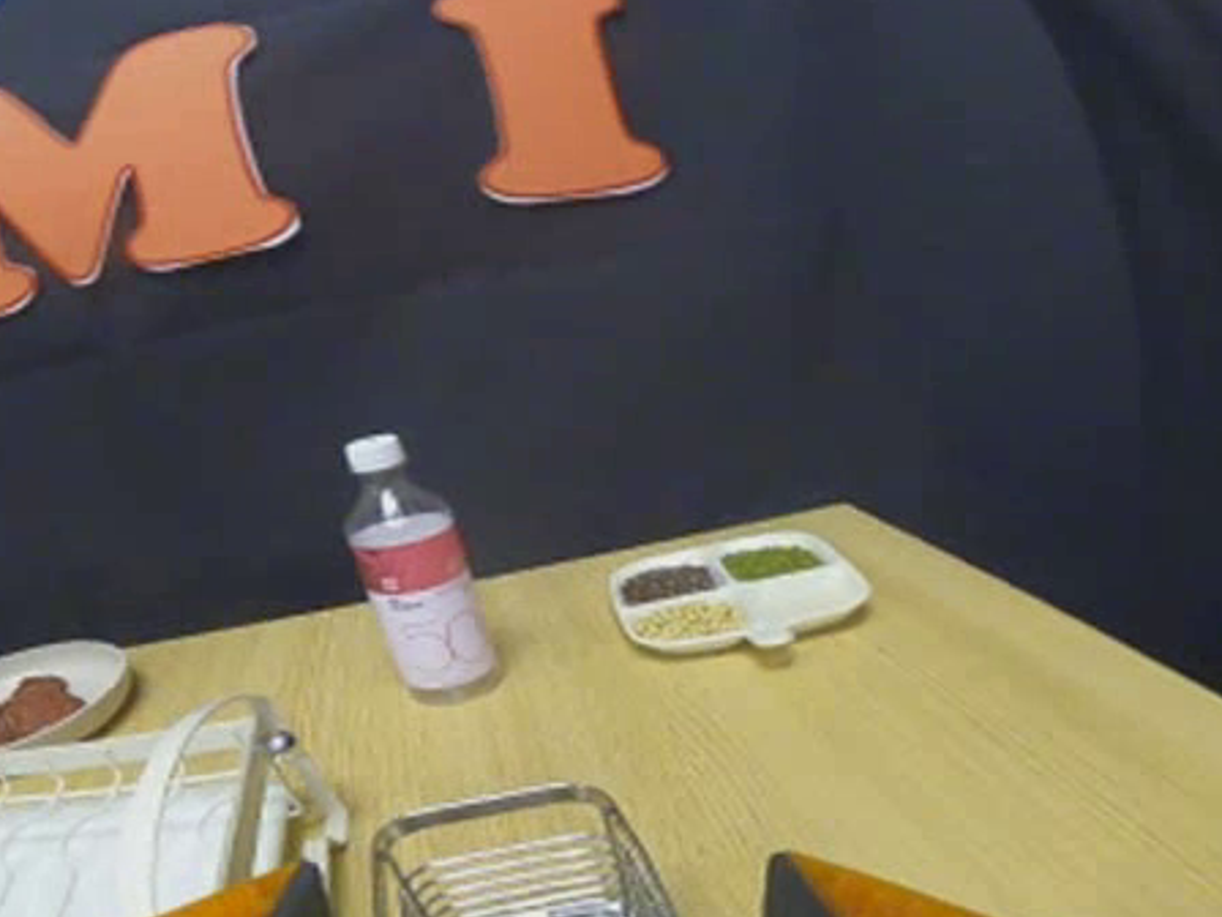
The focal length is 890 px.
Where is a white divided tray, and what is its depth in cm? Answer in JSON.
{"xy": [746, 612], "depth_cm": 51.6}
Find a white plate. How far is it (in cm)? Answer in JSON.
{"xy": [91, 667], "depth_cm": 63.8}
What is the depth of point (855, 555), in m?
0.620
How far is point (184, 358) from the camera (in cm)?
66.1
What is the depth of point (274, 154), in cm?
60.8
